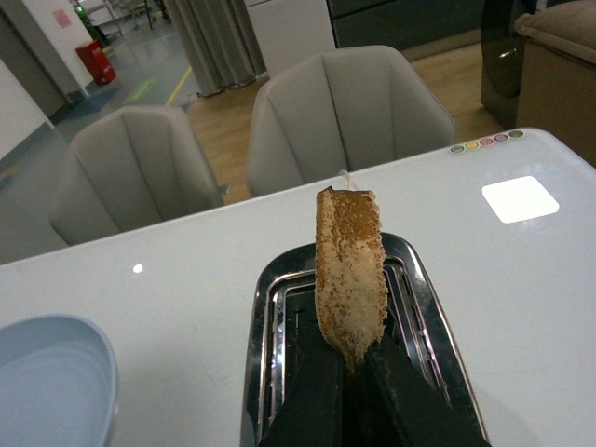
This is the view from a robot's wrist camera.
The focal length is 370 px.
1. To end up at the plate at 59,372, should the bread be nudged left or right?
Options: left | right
left
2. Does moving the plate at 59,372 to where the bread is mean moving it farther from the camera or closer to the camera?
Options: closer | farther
closer
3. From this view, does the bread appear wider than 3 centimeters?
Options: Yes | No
No
